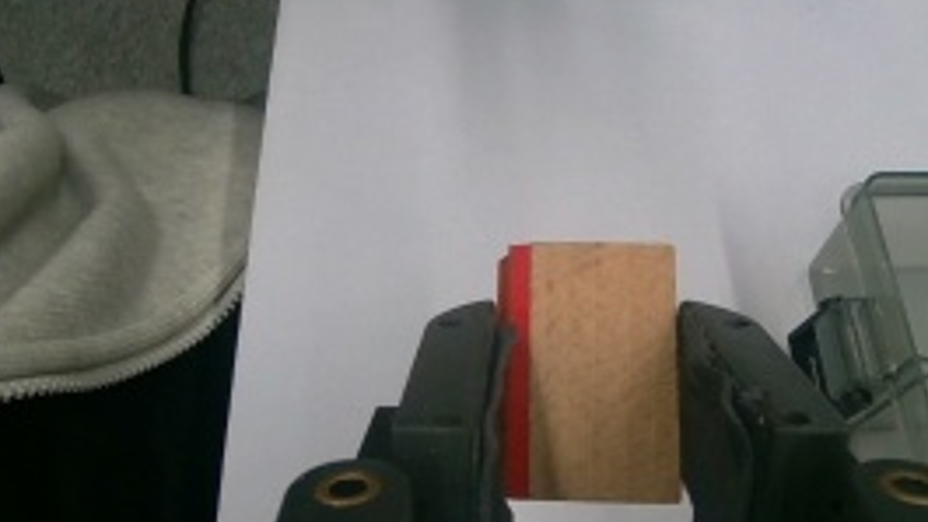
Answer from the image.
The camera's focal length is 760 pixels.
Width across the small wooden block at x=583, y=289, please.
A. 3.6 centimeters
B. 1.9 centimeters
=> B
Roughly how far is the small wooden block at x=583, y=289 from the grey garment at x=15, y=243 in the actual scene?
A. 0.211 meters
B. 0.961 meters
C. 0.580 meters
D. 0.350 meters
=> A
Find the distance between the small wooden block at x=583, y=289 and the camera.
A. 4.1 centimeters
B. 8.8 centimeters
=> B
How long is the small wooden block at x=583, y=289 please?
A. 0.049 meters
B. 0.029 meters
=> B
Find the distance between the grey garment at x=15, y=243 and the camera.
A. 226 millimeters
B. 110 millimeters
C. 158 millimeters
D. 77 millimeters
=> A
